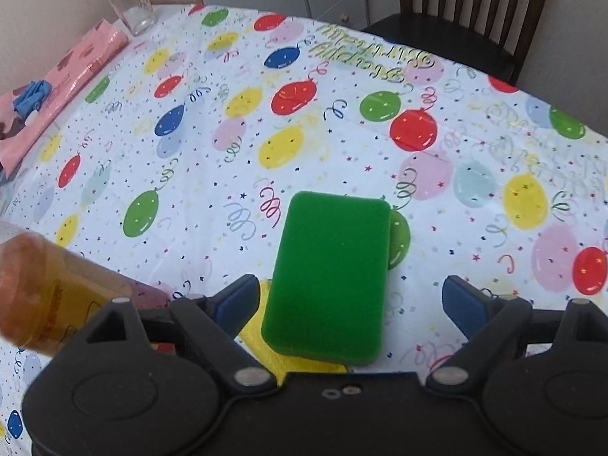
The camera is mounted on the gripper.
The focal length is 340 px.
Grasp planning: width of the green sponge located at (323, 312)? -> It measures about 0.068 meters.
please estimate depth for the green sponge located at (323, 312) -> It's 0.184 meters away.
